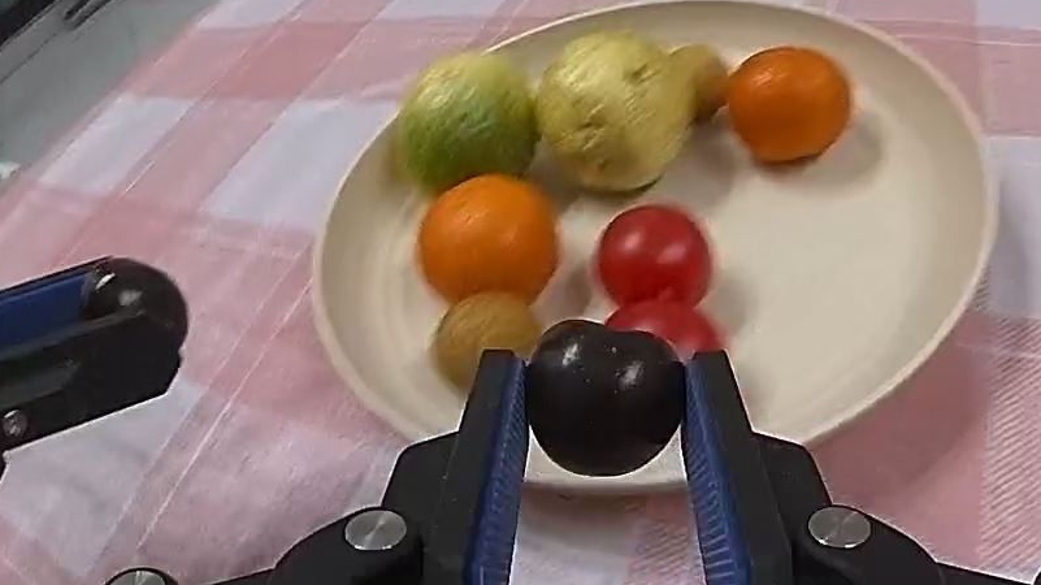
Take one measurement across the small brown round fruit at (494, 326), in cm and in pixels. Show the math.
Actual size ≈ 2.7 cm
Edges: (434, 361), (529, 307)
Size in the image = √((529 - 434)² + (361 - 307)²) = 109 px
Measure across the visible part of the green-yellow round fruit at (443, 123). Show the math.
Actual size ≈ 4.4 cm
Edges: (394, 134), (533, 104)
Size in the image = √((533 - 394)² + (134 - 104)²) = 142 px
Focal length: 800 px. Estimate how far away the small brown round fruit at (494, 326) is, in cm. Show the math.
Distance = focal length · actual size / size in the image = 800 · 2.7 / 109 = 19.8 cm
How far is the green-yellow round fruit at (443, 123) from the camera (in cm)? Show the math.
Distance = focal length · actual size / size in the image = 800 · 4.4 / 142 = 24.8 cm
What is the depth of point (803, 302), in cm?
20.7
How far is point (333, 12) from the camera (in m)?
0.43
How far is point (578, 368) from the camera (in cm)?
11.5
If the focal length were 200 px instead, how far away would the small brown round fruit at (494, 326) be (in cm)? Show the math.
Distance = focal length · actual size / size in the image = 200 · 2.7 / 109 = 5.0 cm
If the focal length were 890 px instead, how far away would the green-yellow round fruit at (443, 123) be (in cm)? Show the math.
Distance = focal length · actual size / size in the image = 890 · 4.4 / 142 = 27.6 cm
